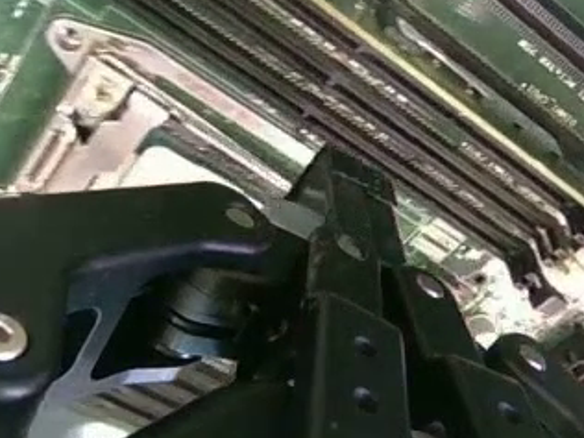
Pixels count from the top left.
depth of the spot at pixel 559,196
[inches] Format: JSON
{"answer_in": 7}
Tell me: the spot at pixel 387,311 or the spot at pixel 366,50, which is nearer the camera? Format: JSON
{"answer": "spot at pixel 387,311"}
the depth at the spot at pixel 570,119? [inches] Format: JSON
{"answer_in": 7}
